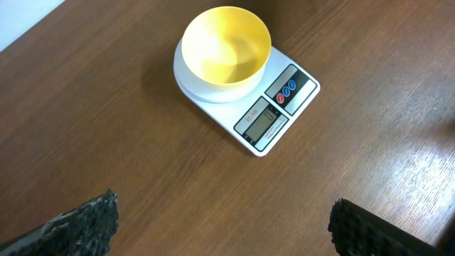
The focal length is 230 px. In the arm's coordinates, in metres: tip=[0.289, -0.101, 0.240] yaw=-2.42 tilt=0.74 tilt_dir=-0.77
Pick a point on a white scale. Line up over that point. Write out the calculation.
White scale: at (257, 110)
Where the gripper would land: (239, 200)
Offset right in the picture ~ 0.027 m
Offset up in the picture ~ 0.129 m
Picture right, in the arm's axes = (cos(yaw), sin(yaw)) = (cos(-2.42), sin(-2.42)) = (-0.751, -0.661)
Picture up, in the arm's axes = (-sin(yaw), cos(yaw)) = (0.661, -0.751)
Move = offset right * picture right + offset up * picture up = 0.027 * (-0.751, -0.661) + 0.129 * (0.661, -0.751) = (0.065, -0.115) m
Target = tip + move = (0.289, -0.101) + (0.065, -0.115) = (0.354, -0.216) m
Distance to move = sqrt(0.065**2 + (-0.115)**2) = 0.132 m
Lined up before moving (within 0.02 m)? 0.132 >= 0.02, so no
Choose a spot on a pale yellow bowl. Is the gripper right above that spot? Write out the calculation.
Pale yellow bowl: at (226, 42)
Where the gripper would land: (239, 200)
Offset right in the picture ~ -0.018 m
Offset up in the picture ~ 0.233 m
Picture right, in the arm's axes = (cos(yaw), sin(yaw)) = (cos(-2.42), sin(-2.42)) = (-0.751, -0.661)
Picture up, in the arm's axes = (-sin(yaw), cos(yaw)) = (0.661, -0.751)
Move = offset right * picture right + offset up * picture up = -0.018 * (-0.751, -0.661) + 0.233 * (0.661, -0.751) = (0.168, -0.163) m
Target = tip + move = (0.289, -0.101) + (0.168, -0.163) = (0.457, -0.264) m
Distance to move = sqrt(0.168**2 + (-0.163)**2) = 0.234 m
Lined up (within 0.02 m)? 0.234 >= 0.02, so no
